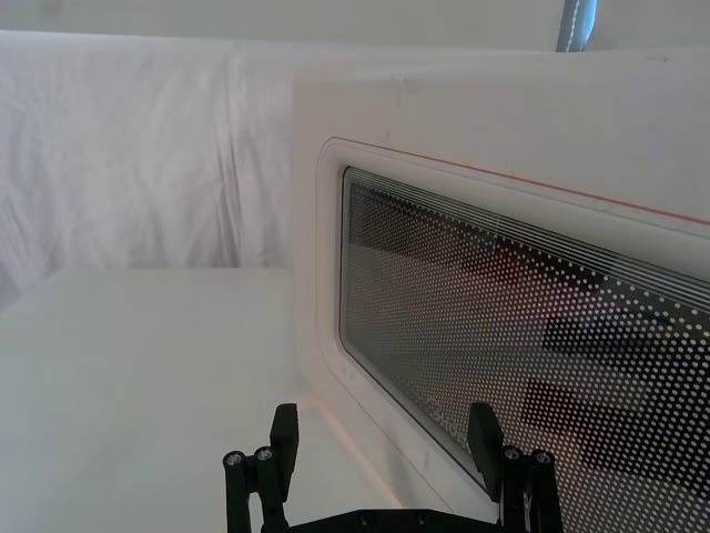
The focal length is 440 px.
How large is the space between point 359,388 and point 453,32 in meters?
0.779

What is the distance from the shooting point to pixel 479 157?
0.174 metres

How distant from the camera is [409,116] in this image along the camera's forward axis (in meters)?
0.201

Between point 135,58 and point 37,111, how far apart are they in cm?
15.4

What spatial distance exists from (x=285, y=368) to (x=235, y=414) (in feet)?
0.228

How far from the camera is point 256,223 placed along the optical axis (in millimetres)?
678

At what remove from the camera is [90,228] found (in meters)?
0.649

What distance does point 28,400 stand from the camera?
0.360m

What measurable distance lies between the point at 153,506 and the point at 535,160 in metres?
0.292

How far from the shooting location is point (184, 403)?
0.362 m

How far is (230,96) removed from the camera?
606 millimetres

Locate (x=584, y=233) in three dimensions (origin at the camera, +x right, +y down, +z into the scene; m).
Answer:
(0.081, -0.012, 0.156)

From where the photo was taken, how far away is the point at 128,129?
0.606 metres

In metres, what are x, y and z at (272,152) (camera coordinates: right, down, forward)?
(-0.125, -0.168, 0.641)

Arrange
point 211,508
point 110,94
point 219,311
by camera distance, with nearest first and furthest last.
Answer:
1. point 211,508
2. point 219,311
3. point 110,94

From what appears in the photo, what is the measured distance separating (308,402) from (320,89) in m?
0.241

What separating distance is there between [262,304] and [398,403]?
11.66 inches

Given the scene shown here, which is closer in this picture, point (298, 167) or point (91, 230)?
point (298, 167)

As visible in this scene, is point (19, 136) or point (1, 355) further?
point (19, 136)

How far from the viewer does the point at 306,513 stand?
27.1 cm

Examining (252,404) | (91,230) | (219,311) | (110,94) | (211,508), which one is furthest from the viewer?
(91,230)

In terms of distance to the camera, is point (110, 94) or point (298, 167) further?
point (110, 94)

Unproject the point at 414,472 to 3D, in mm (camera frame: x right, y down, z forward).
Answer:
(32, 117, 250)
